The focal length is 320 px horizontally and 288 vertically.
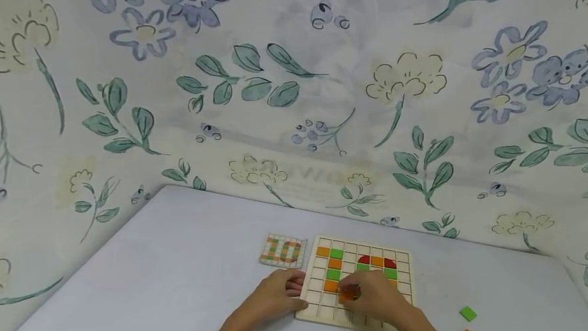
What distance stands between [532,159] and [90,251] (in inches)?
33.04

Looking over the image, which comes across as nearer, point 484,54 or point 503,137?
point 484,54

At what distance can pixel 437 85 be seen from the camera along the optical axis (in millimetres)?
534

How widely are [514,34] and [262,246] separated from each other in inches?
23.67

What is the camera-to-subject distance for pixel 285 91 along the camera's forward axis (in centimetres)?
60.6

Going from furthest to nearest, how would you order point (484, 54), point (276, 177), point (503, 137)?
point (276, 177) > point (503, 137) > point (484, 54)

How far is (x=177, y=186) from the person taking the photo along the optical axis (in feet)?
2.694

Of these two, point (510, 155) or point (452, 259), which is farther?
point (452, 259)

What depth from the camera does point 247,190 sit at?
2.577 feet

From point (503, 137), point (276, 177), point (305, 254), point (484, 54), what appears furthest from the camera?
point (276, 177)

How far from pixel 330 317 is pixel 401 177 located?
0.336m

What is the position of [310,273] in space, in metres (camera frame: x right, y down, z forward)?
(0.031, 0.234, 0.622)

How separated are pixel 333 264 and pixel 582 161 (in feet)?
1.729

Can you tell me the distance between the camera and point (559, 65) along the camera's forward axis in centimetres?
47.7

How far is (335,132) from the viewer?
0.635 m

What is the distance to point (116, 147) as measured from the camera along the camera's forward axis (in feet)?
2.151

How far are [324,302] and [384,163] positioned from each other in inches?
12.60

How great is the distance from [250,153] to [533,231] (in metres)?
0.674

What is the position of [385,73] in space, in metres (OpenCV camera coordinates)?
(0.155, -0.172, 0.546)

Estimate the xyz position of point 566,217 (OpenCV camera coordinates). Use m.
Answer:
(0.589, 0.122, 0.612)

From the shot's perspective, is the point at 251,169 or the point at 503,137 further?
the point at 251,169

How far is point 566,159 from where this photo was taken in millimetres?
541

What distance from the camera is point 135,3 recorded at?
538 millimetres
